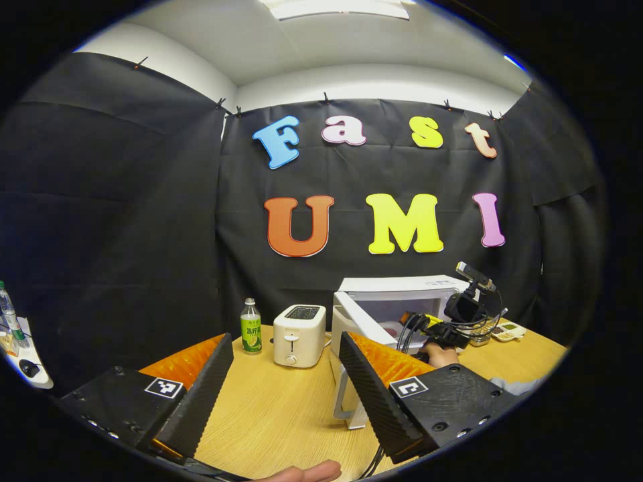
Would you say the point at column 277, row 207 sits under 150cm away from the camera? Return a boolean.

true

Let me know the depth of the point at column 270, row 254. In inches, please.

Roughly 35.0in from the viewpoint.

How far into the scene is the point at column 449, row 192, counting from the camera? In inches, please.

It's about 33.8in away.

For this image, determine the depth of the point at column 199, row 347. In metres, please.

Estimated at 0.104m.

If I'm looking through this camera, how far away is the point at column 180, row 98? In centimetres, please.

Approximately 65.6cm.

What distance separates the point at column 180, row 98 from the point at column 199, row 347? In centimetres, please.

Looks like 121.0cm.

